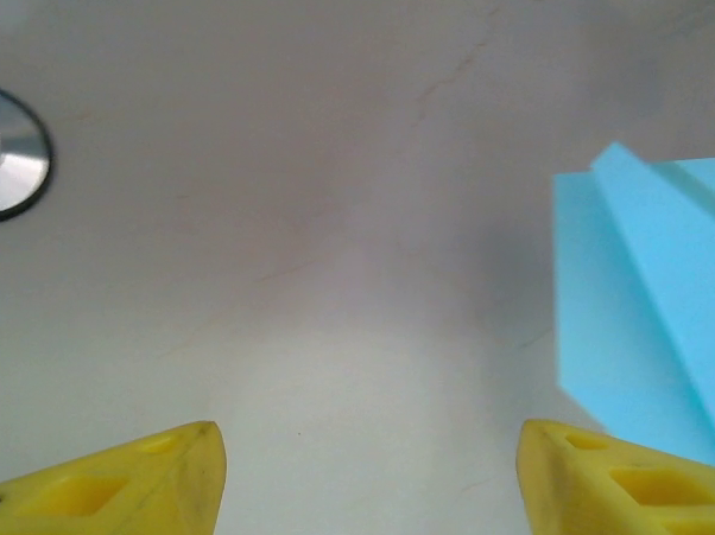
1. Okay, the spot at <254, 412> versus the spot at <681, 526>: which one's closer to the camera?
That's the spot at <681, 526>.
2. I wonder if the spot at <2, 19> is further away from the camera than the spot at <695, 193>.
No.
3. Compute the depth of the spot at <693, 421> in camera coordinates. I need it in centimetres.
It's about 19.4 centimeters away.
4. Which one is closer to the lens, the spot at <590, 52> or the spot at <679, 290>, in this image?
The closer one is the spot at <679, 290>.
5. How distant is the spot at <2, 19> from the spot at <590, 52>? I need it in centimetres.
Somewhere around 40.3 centimeters.
